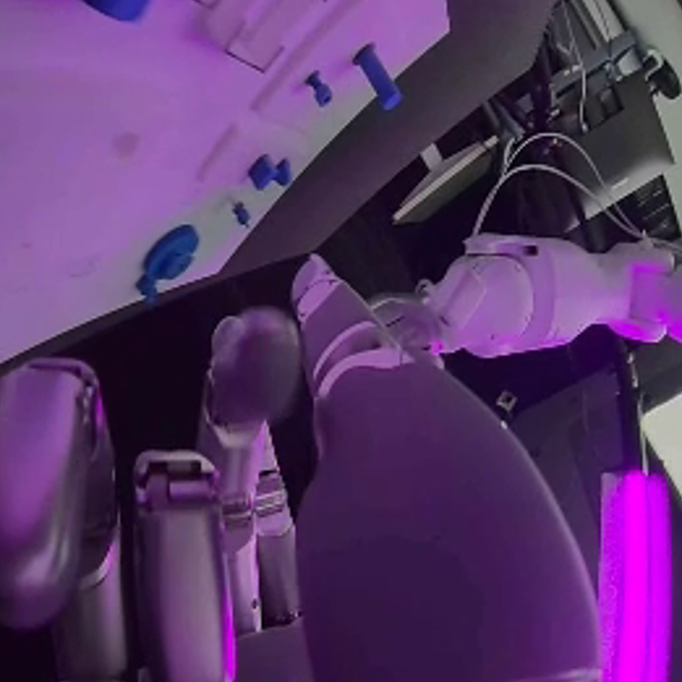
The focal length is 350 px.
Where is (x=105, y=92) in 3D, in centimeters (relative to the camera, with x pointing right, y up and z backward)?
(-11.4, 10.5, -14.0)

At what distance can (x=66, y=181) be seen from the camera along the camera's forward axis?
16.0 centimetres

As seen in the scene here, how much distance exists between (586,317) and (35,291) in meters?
0.550

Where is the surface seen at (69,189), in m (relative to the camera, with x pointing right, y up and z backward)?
(-0.157, 0.079, -0.165)

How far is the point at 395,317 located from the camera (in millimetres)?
351

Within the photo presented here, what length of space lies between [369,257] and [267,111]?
6.282 ft

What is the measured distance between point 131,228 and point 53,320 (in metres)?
0.103

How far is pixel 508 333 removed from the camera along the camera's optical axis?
34.2 centimetres

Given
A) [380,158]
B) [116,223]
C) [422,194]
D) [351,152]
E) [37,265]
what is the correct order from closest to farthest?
[37,265] → [116,223] → [351,152] → [380,158] → [422,194]

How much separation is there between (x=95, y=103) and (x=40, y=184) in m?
0.047

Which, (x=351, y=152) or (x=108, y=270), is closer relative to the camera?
(x=108, y=270)

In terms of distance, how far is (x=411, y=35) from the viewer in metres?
0.286

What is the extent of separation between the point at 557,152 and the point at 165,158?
874 millimetres

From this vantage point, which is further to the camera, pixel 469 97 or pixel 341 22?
pixel 469 97

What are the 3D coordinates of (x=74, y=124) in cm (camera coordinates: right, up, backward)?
(-13.0, 9.4, -13.7)

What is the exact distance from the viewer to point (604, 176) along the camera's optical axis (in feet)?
4.178

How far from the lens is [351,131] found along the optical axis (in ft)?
1.349

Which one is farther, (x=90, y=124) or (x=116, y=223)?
(x=116, y=223)

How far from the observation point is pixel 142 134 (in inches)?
7.20

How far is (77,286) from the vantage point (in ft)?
0.802

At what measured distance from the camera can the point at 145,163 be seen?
0.204 meters

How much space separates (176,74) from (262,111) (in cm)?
9.3

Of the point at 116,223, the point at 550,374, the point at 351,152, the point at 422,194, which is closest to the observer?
the point at 116,223
